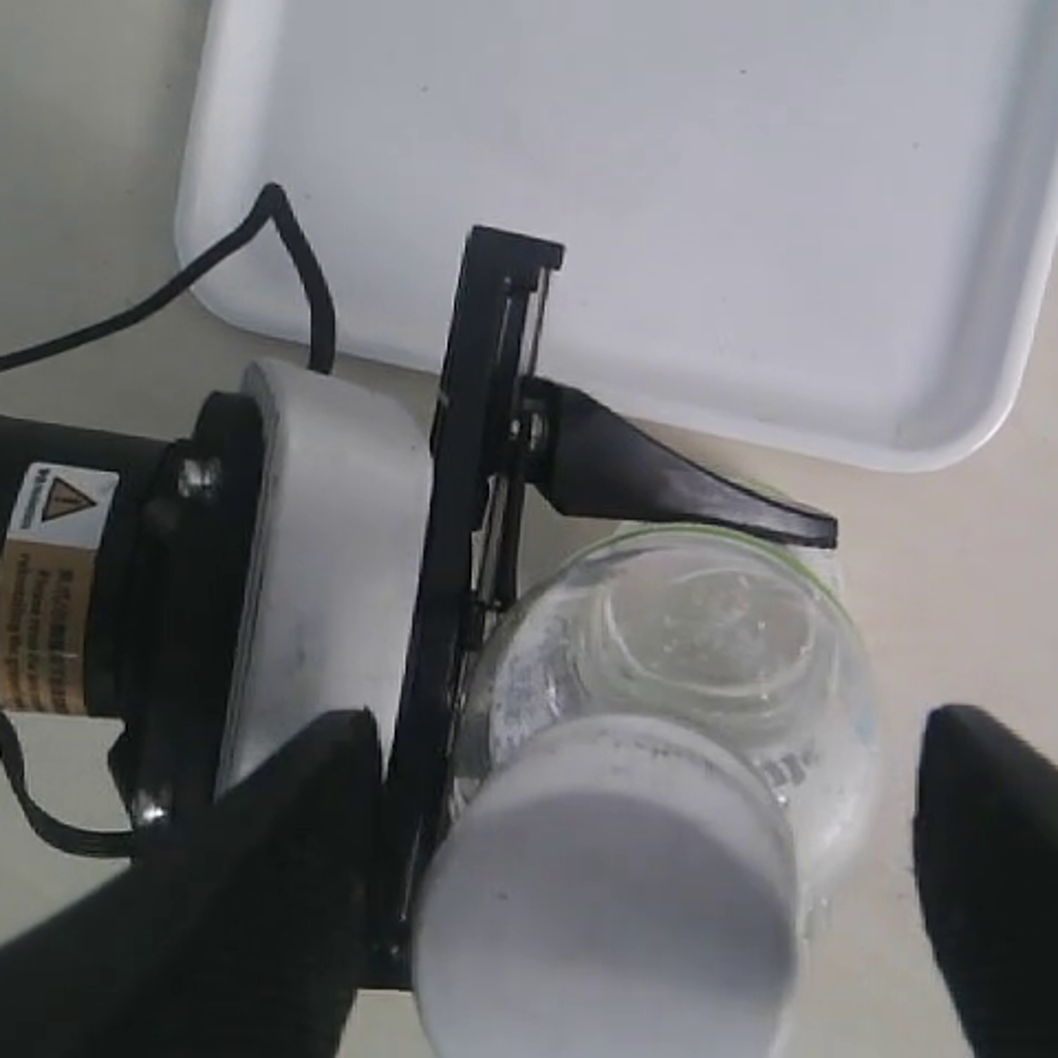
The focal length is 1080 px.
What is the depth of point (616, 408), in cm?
33.4
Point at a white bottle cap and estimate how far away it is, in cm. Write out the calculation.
Pixel: (609, 904)
Edge pixels: (426, 887), (796, 887)
Apparent size = 796 - 426 = 370 px
Real size ~ 3.7 cm
Depth = focal length * real size / apparent size = 1080 * 3.7 / 370 = 10.8 cm
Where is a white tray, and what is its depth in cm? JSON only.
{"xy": [801, 197], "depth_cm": 32.6}
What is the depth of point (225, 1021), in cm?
7.8
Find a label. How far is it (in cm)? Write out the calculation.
Pixel: (65, 501)
Edge pixels: (31, 710), (66, 468)
Apparent size = sqrt((66 - 31)**2 + (710 - 468)**2) = 245 px
Real size ~ 4.5 cm
Depth = focal length * real size / apparent size = 1080 * 4.5 / 245 = 19.8 cm
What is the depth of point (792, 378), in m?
0.329
